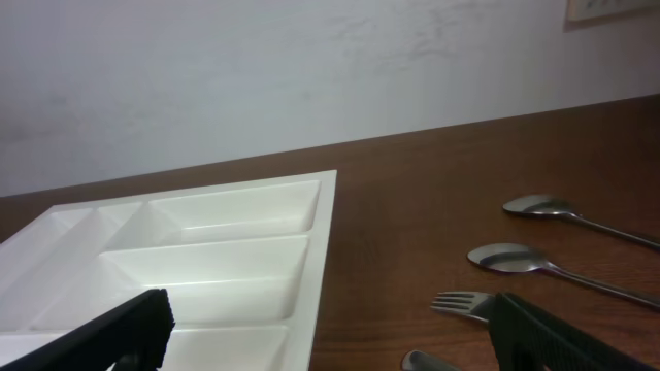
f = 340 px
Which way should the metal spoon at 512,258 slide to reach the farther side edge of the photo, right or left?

left

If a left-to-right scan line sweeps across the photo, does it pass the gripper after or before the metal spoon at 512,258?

before

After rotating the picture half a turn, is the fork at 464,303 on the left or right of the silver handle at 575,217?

right

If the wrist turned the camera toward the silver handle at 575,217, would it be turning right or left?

right

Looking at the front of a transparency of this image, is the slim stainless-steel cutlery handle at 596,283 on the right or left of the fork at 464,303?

right

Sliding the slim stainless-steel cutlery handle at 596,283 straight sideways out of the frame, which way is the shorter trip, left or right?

right

